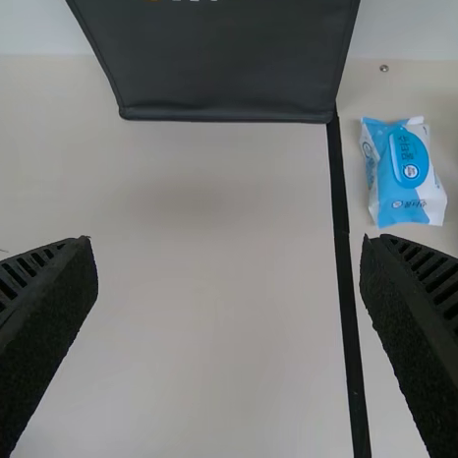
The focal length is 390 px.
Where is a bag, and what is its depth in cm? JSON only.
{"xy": [216, 65], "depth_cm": 45.7}
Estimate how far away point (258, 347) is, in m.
0.416
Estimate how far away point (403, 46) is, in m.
0.576
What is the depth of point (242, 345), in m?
0.416
